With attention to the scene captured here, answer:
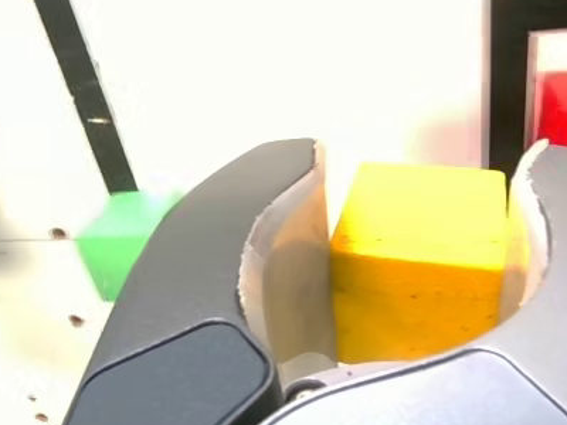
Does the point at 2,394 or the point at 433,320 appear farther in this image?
the point at 2,394

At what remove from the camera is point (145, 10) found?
0.774 ft

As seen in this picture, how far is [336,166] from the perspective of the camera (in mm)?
257

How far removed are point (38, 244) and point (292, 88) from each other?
181mm

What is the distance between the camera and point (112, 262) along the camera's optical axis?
0.263m

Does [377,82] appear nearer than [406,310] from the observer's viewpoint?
No

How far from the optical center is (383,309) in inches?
4.82

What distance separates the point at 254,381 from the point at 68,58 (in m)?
0.230

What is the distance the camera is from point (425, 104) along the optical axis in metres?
0.231

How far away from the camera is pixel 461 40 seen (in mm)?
213

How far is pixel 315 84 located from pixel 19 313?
0.249 metres

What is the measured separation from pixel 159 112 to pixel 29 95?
0.065 meters

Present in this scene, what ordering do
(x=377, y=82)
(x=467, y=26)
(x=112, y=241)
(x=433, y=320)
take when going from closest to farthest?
(x=433, y=320)
(x=467, y=26)
(x=377, y=82)
(x=112, y=241)

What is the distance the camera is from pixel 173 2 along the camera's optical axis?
0.231 meters

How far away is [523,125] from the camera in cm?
22.6

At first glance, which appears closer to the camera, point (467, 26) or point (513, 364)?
point (513, 364)

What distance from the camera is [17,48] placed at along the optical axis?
10.20 inches

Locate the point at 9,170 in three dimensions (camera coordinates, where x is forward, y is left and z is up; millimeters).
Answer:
(300, 143, 22)

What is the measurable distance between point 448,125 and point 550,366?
0.188 metres

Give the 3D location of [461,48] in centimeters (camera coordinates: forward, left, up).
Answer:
(21.5, -7.1, 6.6)

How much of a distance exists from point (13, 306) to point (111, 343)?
1.053 feet

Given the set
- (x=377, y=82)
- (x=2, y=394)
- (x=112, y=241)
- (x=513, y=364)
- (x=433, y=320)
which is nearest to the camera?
(x=513, y=364)

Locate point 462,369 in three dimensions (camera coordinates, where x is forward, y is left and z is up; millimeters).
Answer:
(60, -20, -17)
